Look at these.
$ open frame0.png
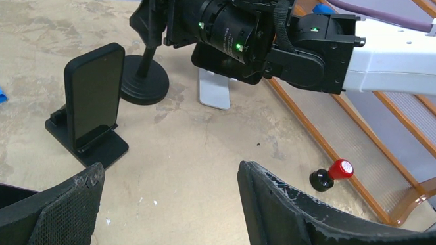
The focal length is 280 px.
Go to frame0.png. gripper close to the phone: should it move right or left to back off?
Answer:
Right.
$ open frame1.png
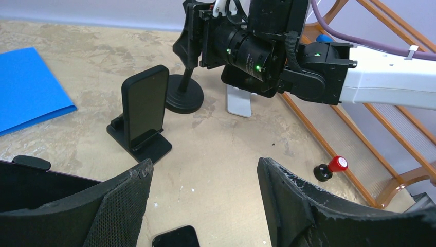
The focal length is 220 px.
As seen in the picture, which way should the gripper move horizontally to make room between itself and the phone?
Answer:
Right.
